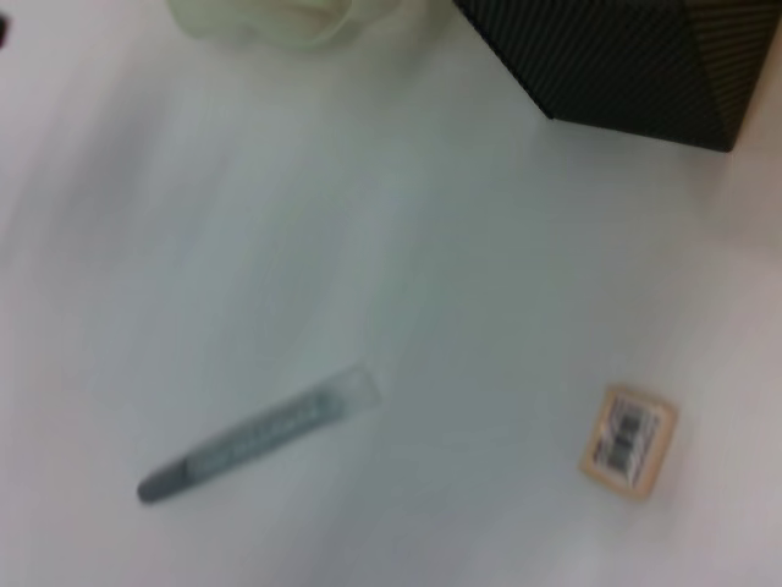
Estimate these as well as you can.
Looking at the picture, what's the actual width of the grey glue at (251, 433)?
about 1.9 cm
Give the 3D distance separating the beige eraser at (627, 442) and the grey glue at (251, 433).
about 16.0 cm
